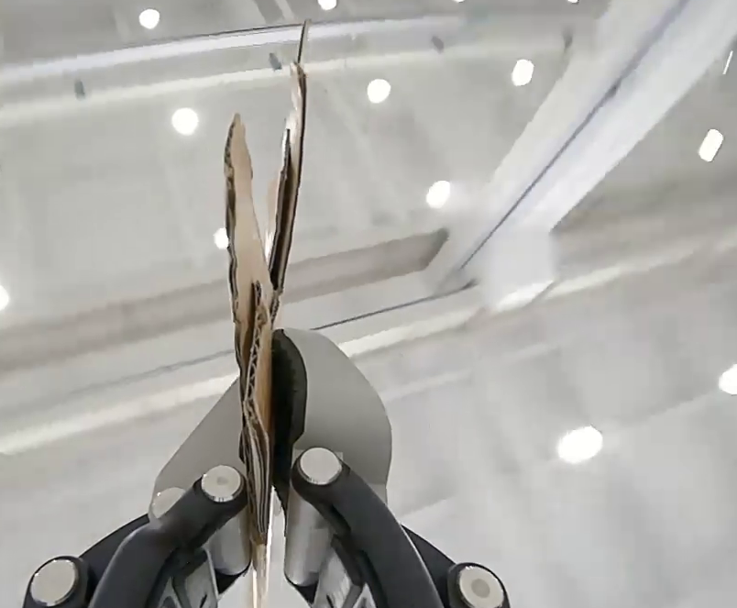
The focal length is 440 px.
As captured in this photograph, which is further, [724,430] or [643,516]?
[724,430]

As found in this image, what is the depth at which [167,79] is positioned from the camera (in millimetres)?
3838

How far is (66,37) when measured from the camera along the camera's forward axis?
3499mm

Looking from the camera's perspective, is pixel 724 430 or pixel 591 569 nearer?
pixel 591 569

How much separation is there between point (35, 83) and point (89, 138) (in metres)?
0.606

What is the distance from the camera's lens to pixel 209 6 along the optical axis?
400.9cm

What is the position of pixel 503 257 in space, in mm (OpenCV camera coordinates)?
(981, -333, 3552)

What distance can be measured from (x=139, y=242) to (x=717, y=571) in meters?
4.712

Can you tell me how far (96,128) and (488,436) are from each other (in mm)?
3993

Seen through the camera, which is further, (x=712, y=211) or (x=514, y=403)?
(x=712, y=211)

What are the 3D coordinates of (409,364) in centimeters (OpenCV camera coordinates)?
(28.2, 48.0, 346.1)

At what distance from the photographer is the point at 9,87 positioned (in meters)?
3.279

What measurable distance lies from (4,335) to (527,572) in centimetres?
399.4

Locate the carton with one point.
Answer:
(260, 252)

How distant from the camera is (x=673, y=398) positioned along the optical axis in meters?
3.638

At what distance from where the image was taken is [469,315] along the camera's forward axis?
3.617m

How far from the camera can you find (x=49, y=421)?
8.782 ft

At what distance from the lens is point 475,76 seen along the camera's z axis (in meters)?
4.714
